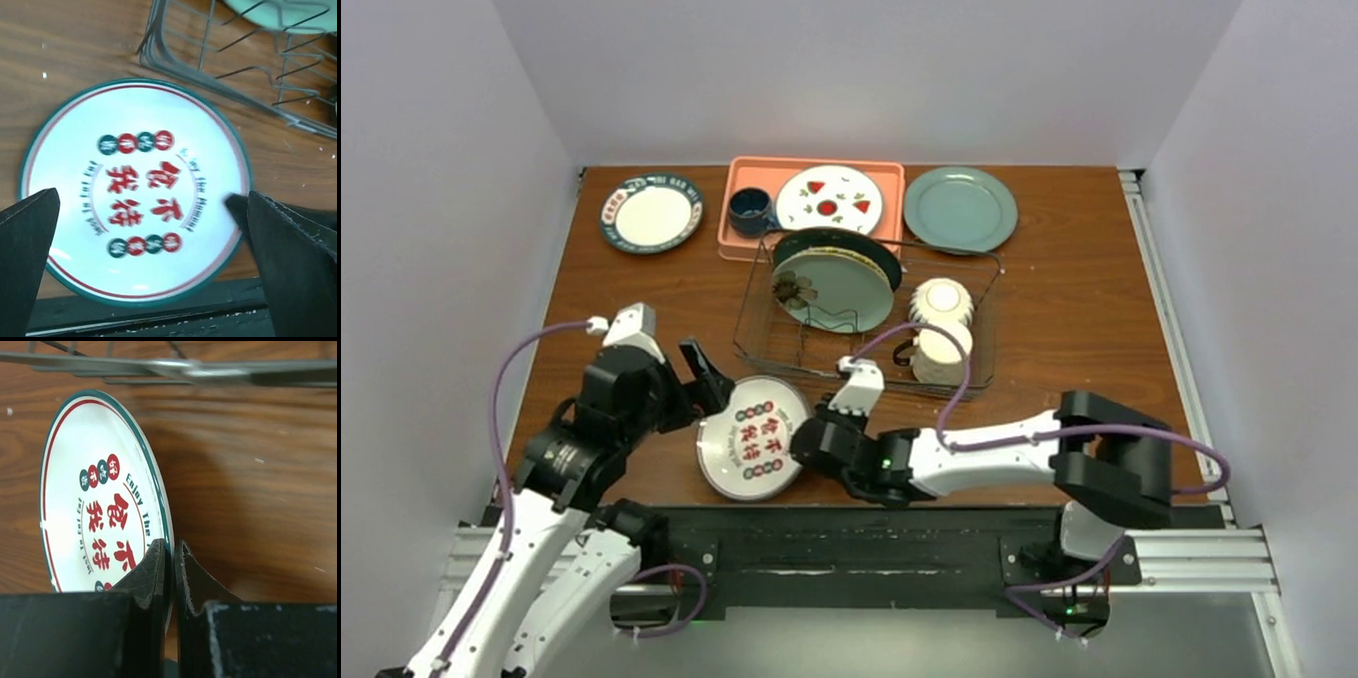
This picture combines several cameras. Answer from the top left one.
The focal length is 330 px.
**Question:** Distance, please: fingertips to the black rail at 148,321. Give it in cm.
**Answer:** about 23.7 cm

